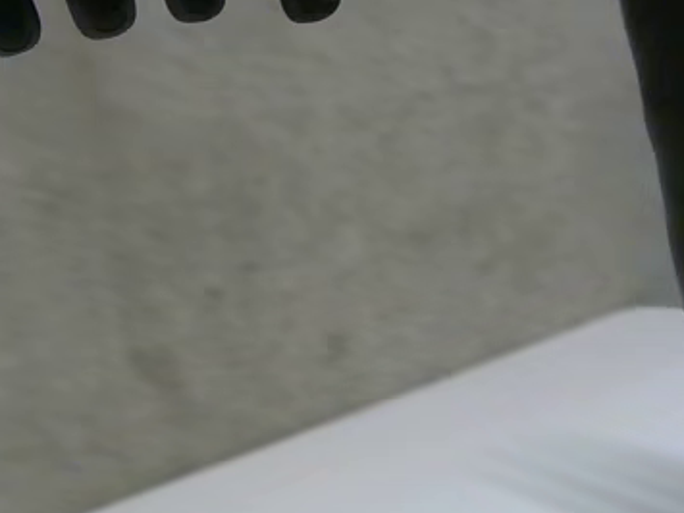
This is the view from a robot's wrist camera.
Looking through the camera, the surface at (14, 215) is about 23 inches away.
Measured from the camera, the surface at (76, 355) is 24 inches away.
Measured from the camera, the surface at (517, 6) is 33 inches away.
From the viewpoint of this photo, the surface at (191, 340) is 26 inches away.
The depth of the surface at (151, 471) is 26 inches.
